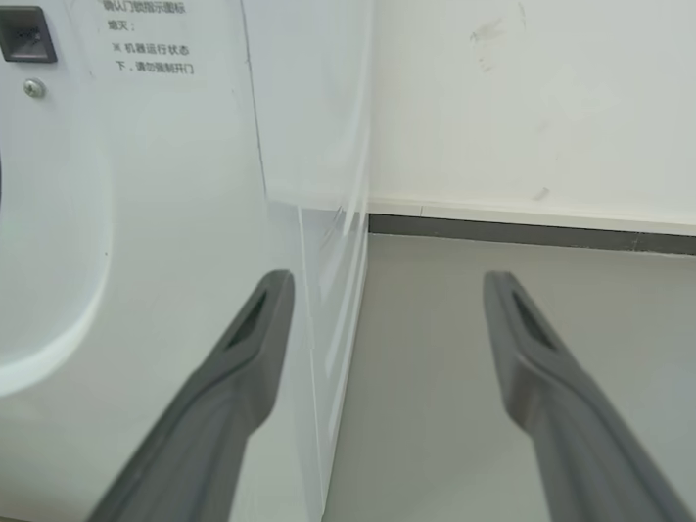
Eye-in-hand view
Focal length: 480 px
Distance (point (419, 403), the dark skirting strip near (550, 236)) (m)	0.451
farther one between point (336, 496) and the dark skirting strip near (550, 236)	dark skirting strip near (550, 236)
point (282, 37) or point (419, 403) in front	point (282, 37)
